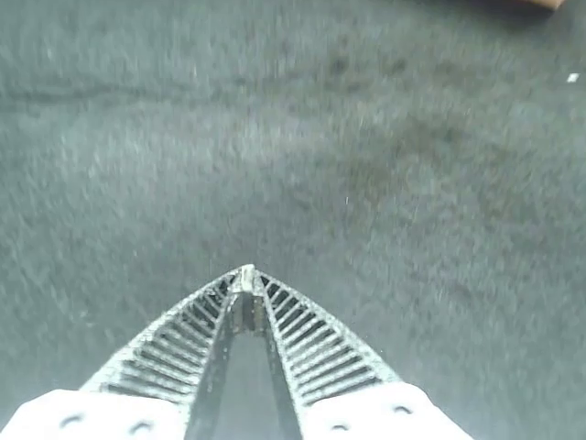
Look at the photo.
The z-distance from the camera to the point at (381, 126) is 8.1 inches.
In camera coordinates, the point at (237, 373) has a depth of 6.2 inches.
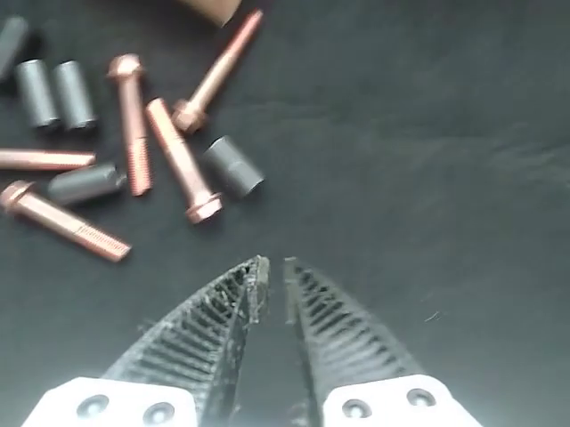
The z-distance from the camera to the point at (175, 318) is 4.0 inches.
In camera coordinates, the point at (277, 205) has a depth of 9.7 inches.
